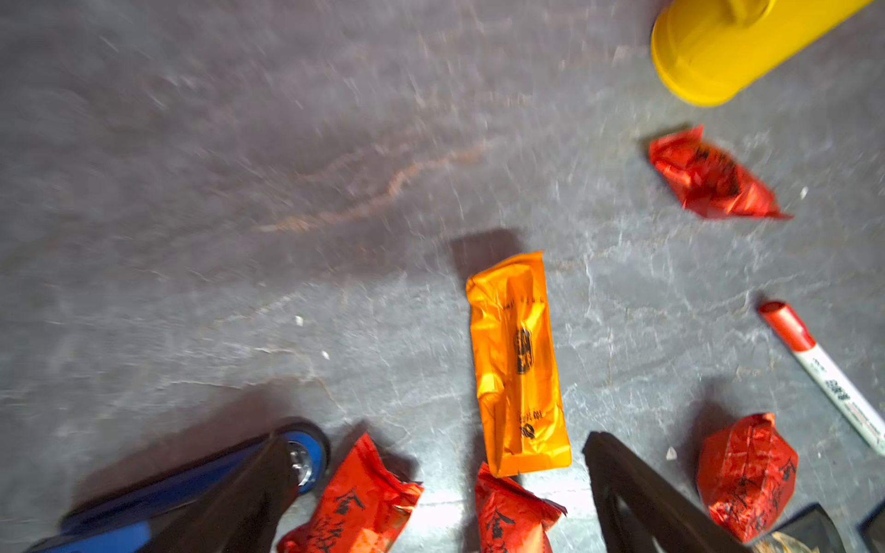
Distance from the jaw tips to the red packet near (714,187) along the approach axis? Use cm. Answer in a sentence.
Along the gripper's pointing direction, the red packet near (714,187) lies ahead of the fingertips by 16.2 centimetres.
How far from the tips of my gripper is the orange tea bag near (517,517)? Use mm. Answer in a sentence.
The Euclidean distance from the gripper fingertips to the orange tea bag near (517,517) is 126 millimetres.
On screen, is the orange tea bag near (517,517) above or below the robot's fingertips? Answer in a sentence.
In the photo, the orange tea bag near (517,517) is below the robot's fingertips.
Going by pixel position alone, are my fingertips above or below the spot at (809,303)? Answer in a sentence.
The fingertips appear below the spot at (809,303) in the picture.
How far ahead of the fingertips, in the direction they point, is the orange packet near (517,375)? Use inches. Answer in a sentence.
The gripper's remaining advance to be level with the orange packet near (517,375) is 3.6 inches.
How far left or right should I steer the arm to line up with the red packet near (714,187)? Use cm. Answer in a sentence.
The sideways correction needed to align the end effector with the red packet near (714,187) is 19.7 centimetres right.
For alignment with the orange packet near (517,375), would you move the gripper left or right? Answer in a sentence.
Measured against the claw, the orange packet near (517,375) lies right.
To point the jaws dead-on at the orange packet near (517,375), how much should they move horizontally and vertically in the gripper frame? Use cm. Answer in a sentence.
Aligning the claw with the orange packet near (517,375) in the gripper's frame takes 5.1 centimetres right and 5.8 centimetres down.
